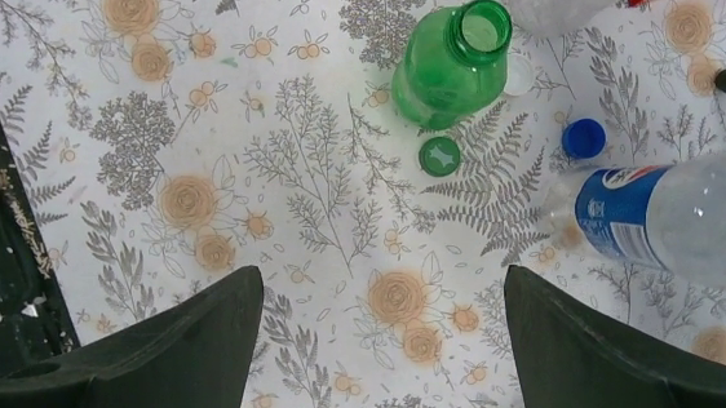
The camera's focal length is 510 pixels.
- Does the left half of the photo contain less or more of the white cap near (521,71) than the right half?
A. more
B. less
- B.
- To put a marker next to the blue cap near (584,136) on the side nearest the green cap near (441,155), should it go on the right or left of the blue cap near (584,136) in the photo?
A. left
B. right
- A.
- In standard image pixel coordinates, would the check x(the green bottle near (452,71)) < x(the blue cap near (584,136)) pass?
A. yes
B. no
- A.
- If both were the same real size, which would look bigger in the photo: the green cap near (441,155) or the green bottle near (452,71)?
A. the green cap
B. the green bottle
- B.
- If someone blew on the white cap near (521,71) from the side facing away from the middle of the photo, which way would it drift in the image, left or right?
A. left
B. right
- A.
